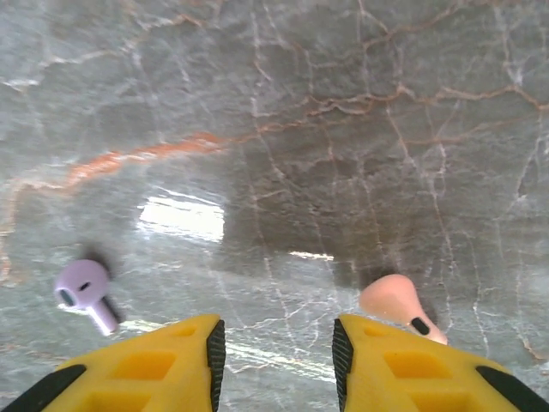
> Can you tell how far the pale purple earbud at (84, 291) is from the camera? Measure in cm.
Around 10.8 cm
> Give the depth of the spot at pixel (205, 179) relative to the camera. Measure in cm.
Around 10.0 cm
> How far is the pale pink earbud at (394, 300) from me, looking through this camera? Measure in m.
Around 0.097 m
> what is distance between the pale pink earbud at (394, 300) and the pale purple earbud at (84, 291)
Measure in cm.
Around 9.7 cm
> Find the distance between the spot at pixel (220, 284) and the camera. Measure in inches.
Around 4.5 in
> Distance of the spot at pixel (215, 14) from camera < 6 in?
Yes
